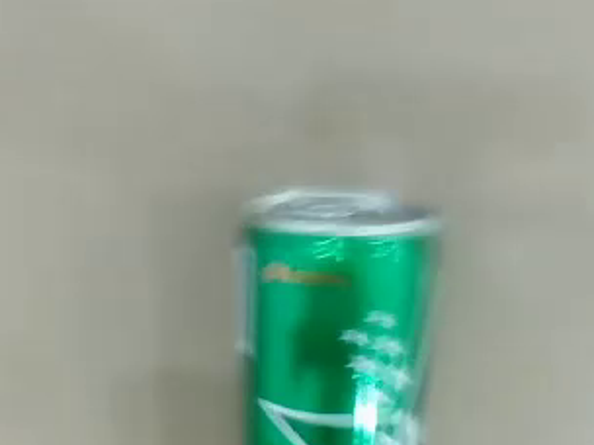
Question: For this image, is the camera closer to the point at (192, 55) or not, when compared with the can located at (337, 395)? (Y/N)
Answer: N

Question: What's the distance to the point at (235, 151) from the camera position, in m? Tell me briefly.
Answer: The depth of the point at (235, 151) is 0.205 meters.

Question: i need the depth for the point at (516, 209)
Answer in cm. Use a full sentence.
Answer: The point at (516, 209) appears at a camera distance of 20.7 centimeters.

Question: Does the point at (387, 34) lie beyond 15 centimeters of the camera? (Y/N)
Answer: Y

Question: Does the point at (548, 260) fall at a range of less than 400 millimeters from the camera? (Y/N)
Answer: Y

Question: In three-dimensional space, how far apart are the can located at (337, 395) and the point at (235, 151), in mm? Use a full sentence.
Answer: The point at (235, 151) lies at a distance from the can located at (337, 395) of about 78 millimeters.

